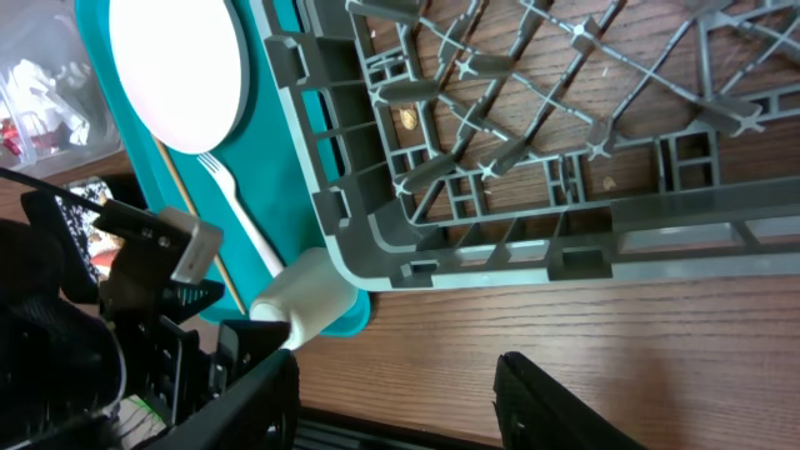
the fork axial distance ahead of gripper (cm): 34.2
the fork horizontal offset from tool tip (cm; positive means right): -19.2
